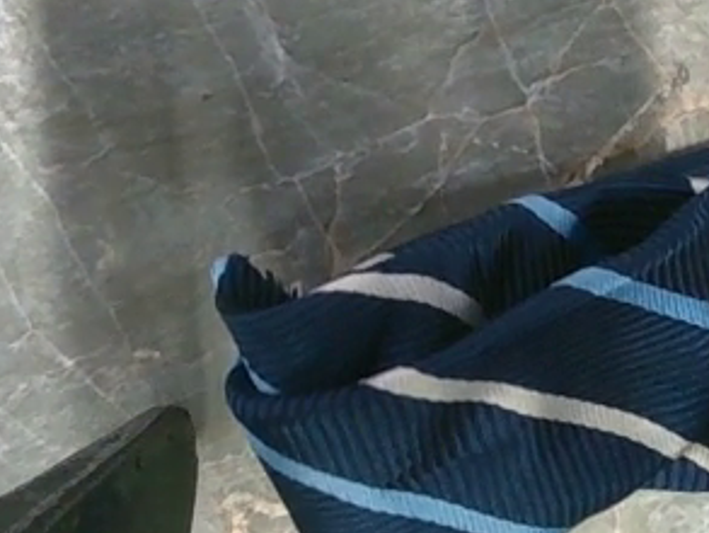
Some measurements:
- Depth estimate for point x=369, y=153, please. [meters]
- 0.140 m or so.
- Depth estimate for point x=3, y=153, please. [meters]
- 0.140 m or so.
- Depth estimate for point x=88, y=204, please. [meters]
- 0.143 m or so.
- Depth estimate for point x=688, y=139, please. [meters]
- 0.140 m or so.
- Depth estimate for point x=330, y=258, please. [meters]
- 0.146 m or so.
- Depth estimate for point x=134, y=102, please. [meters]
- 0.138 m or so.
